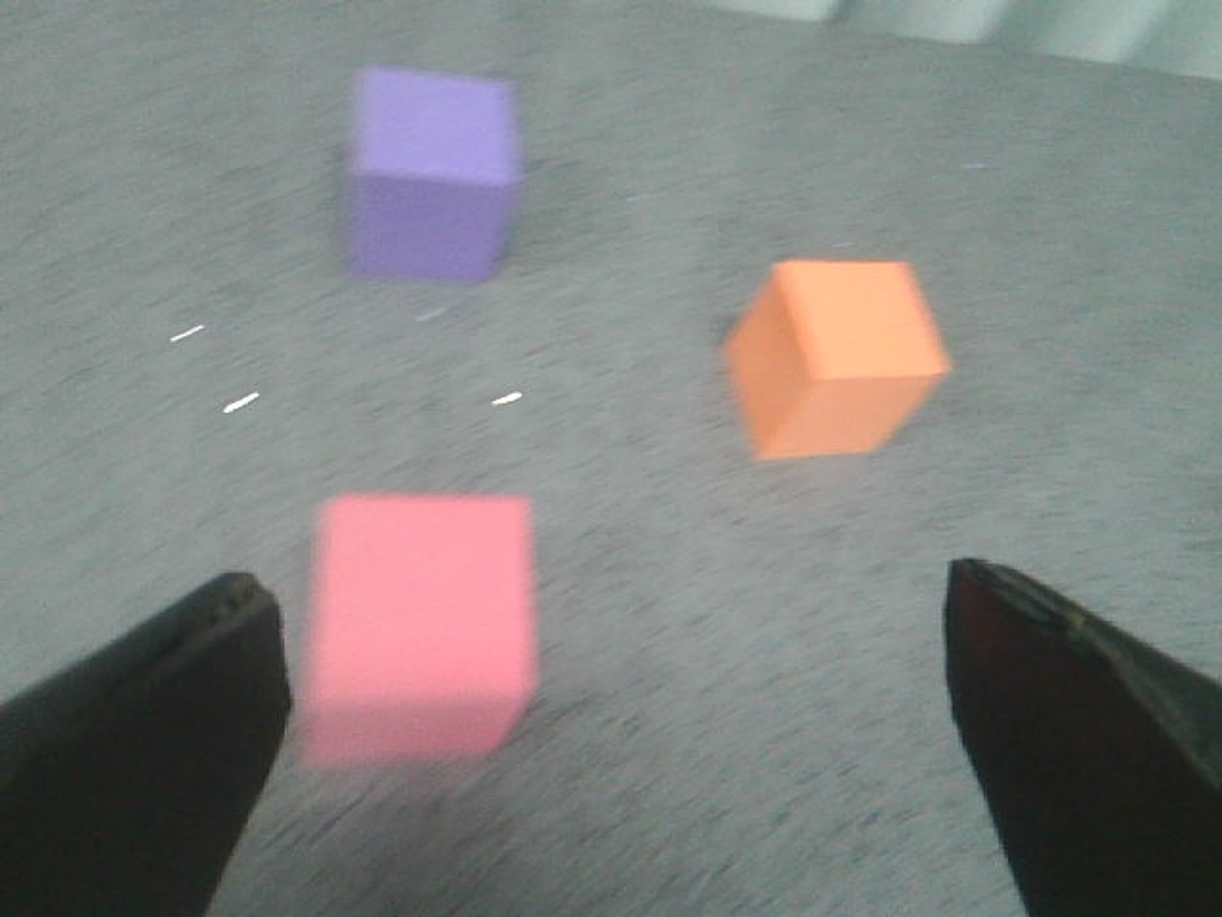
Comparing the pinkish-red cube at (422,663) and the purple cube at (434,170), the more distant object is the purple cube.
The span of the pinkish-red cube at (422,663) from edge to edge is six centimetres.
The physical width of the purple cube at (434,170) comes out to six centimetres.
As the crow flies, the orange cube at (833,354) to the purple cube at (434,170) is seventeen centimetres.
